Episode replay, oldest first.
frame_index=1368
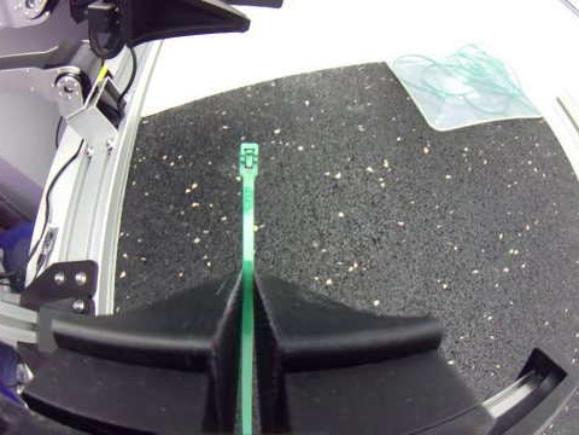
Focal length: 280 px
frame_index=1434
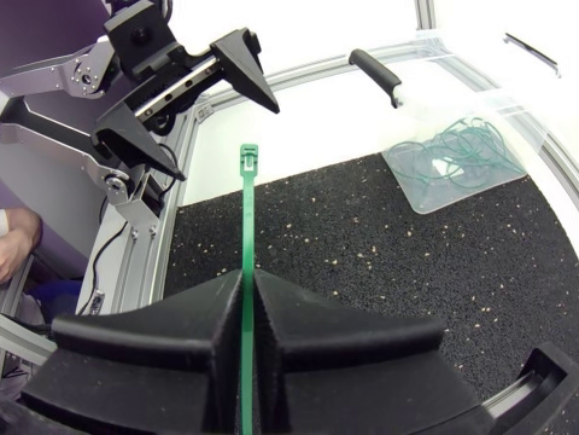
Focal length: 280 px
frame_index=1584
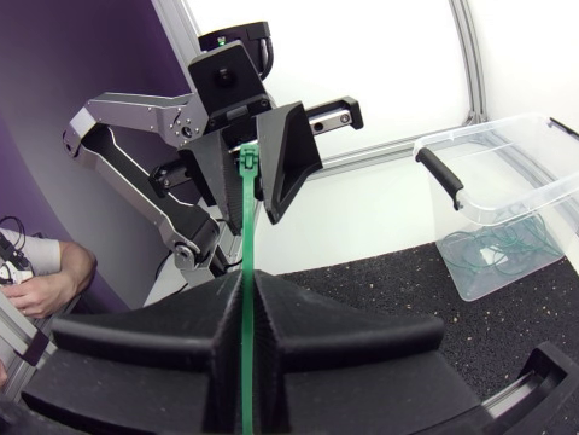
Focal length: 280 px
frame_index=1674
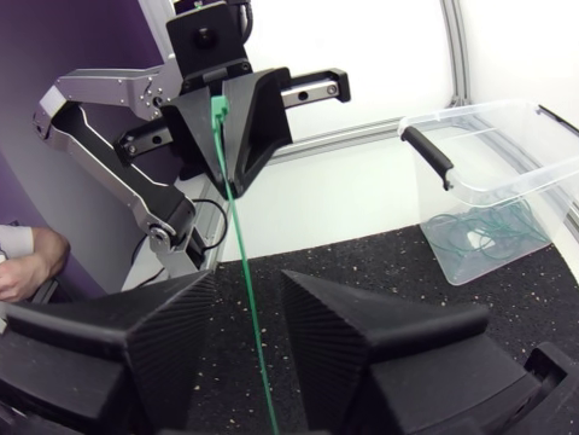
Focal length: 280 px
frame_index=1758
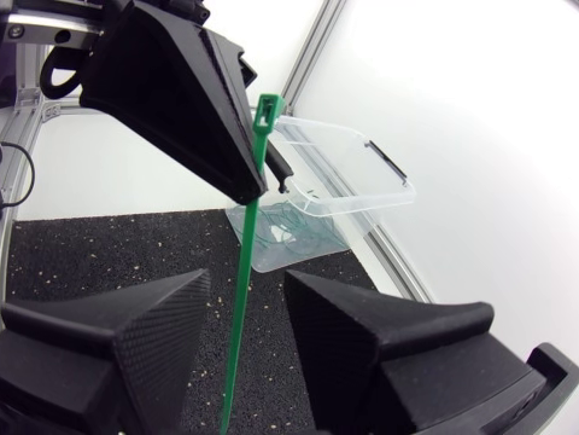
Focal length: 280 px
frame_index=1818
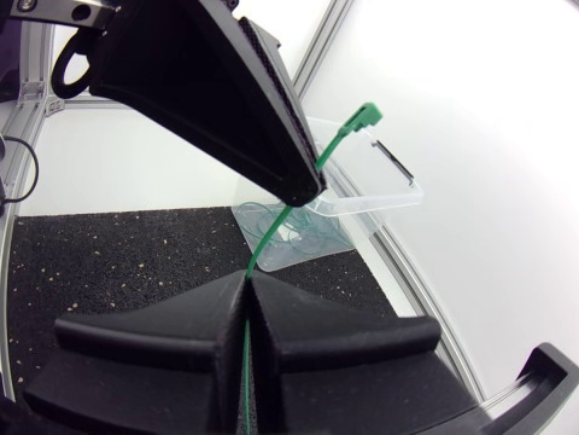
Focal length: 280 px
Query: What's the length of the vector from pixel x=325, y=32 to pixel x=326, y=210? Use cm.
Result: about 63.2 cm
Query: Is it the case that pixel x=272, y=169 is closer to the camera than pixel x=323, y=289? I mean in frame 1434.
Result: no
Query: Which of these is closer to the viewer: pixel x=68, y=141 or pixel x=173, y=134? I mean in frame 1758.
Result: pixel x=173, y=134
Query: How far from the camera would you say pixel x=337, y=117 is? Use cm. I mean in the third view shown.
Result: about 18.0 cm
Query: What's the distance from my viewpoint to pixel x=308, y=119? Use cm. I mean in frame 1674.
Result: about 71.5 cm
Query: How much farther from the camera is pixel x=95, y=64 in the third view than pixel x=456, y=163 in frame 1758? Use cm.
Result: 64.5 cm
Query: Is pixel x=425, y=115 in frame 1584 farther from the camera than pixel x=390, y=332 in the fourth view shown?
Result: yes
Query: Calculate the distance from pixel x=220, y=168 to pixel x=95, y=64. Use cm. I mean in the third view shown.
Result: about 168.9 cm
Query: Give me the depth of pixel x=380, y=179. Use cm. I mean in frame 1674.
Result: about 56.5 cm
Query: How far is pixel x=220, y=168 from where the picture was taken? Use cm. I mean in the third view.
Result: about 13.7 cm
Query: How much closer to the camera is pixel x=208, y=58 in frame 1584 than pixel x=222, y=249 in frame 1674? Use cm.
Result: 34.6 cm
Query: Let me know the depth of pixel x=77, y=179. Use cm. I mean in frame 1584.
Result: about 109.7 cm
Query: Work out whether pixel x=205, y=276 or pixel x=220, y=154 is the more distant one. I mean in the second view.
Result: pixel x=220, y=154
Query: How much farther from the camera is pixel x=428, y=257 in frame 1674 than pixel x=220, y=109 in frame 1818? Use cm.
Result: 29.4 cm
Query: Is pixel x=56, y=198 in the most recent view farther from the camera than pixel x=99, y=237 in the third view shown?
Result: no
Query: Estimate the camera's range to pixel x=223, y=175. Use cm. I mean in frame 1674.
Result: about 9.9 cm
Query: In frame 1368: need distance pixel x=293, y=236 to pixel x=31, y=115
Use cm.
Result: about 154.3 cm
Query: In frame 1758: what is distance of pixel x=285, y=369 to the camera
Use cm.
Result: about 32.0 cm
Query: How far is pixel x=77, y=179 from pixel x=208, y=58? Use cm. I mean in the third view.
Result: about 139.1 cm
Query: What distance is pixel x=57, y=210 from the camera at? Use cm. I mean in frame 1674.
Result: about 101.6 cm
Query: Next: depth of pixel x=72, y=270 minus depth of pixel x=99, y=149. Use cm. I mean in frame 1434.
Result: about 111.3 cm
